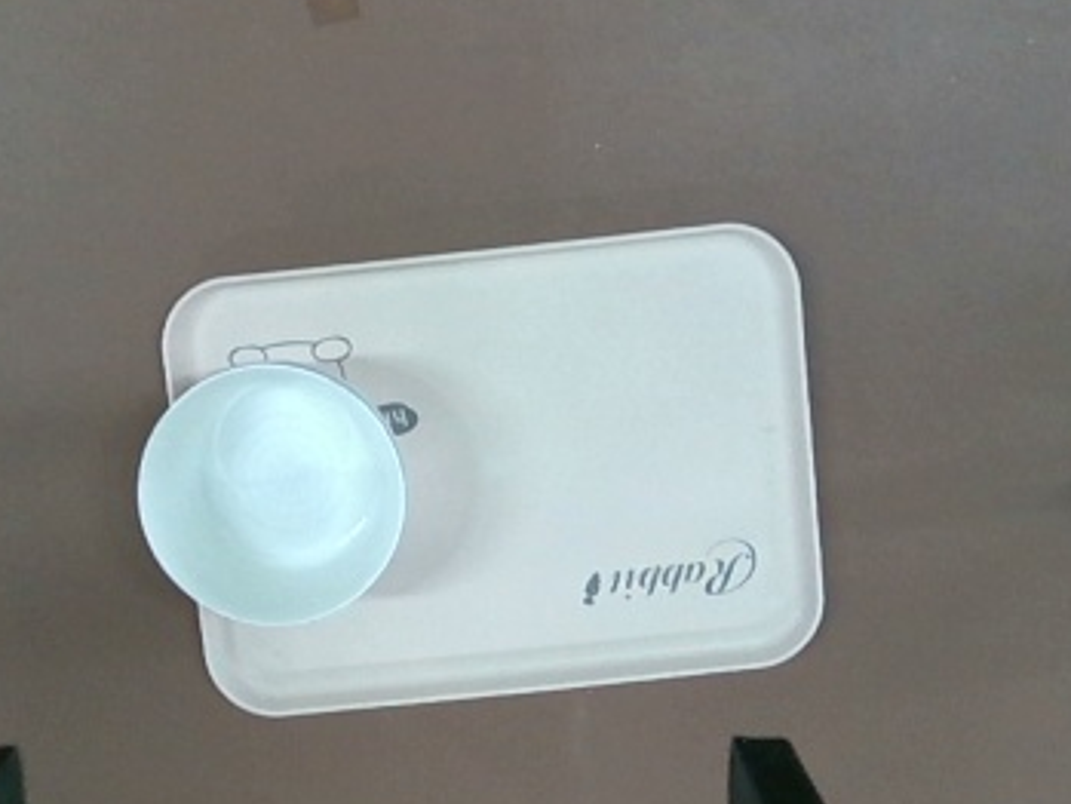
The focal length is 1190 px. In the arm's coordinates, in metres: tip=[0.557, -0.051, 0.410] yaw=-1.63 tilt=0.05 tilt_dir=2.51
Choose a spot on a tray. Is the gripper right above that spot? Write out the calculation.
Tray: pixel (593, 400)
Spot straight below the gripper: (459, 333)
Gap right in the image ≈ 0.065 m
Gap up in the image ≈ -0.034 m
Image right, in the arm's axes = (cos(yaw), sin(yaw)) = (cos(-1.63), sin(-1.63)) = (-0.059, -0.998)
Image up, in the arm's axes = (-sin(yaw), cos(yaw)) = (0.998, -0.059)
Move = gap right × image right + gap up × image up = 0.065 × (-0.059, -0.998) + (-0.034) × (0.998, -0.059) = (-0.038, -0.063) m
Goal = tip + move = (0.557, -0.051) + (-0.038, -0.063) = (0.519, -0.114) m
Length of the move = √((-0.038)² + (-0.063)²) = 0.074 m
Lined up (within 0.02 m)? 0.074 ≥ 0.02, so no
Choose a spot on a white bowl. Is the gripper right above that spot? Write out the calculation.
White bowl: pixel (274, 486)
Spot straight below the gripper: (459, 333)
Gap right in the image ≈ -0.089 m
Gap up in the image ≈ -0.070 m
Image right, in the arm's axes = (cos(yaw), sin(yaw)) = (cos(-1.63), sin(-1.63)) = (-0.059, -0.998)
Image up, in the arm's axes = (-sin(yaw), cos(yaw)) = (0.998, -0.059)
Move = gap right × image right + gap up × image up = -0.089 × (-0.059, -0.998) + (-0.070) × (0.998, -0.059) = (-0.065, 0.093) m
Goal = tip + move = (0.557, -0.051) + (-0.065, 0.093) = (0.492, 0.042) m
Length of the move = √((-0.065)² + 0.093²) = 0.113 m
Lined up (within 0.02 m)? 0.113 ≥ 0.02, so no
